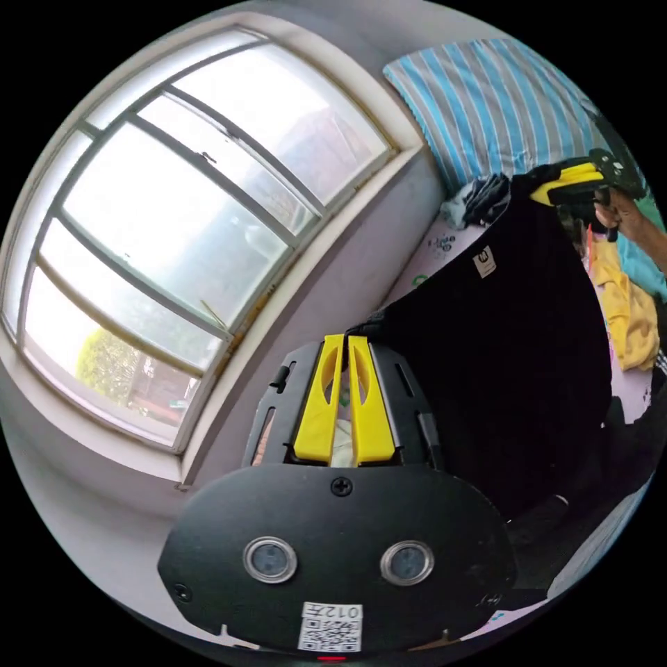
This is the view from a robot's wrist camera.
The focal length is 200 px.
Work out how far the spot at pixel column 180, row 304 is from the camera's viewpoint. 63.6cm
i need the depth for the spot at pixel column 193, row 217 57.2cm
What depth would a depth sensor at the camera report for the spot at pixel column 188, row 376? 77.8cm
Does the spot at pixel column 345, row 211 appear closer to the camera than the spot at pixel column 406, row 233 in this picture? yep
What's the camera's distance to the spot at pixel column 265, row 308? 85.4cm
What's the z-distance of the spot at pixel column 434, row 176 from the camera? 94.8cm
